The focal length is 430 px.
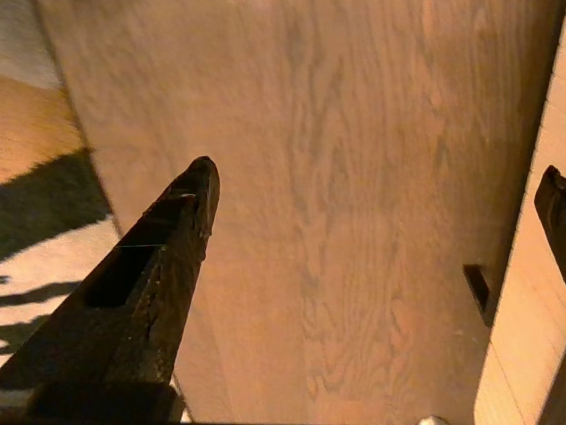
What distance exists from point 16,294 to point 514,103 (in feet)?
2.117

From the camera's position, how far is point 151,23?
414 millimetres

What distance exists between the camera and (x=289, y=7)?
15.59 inches

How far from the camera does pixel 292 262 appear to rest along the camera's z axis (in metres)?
0.556

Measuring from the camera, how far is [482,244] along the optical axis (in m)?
0.524

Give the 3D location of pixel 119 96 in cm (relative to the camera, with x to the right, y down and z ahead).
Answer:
(-16.1, -11.6, 45.4)

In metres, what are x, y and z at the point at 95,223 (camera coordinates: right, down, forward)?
(-0.216, 0.013, 0.535)

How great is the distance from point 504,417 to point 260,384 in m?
0.380

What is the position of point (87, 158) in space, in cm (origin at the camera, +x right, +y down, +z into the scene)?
(-20.8, -5.8, 49.2)

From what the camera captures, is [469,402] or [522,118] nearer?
[522,118]

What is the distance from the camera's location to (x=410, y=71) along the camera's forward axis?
41.7 centimetres

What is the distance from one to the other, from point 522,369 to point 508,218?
0.199m

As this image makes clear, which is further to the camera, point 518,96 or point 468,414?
point 468,414

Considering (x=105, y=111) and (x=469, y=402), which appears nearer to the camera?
(x=105, y=111)

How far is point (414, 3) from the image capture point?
38.2 cm

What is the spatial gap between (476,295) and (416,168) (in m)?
0.177

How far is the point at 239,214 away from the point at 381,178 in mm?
172

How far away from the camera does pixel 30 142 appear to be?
1.591 ft

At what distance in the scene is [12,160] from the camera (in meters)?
0.498

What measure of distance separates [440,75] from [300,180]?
0.621 feet

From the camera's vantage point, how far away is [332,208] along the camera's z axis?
0.511 metres
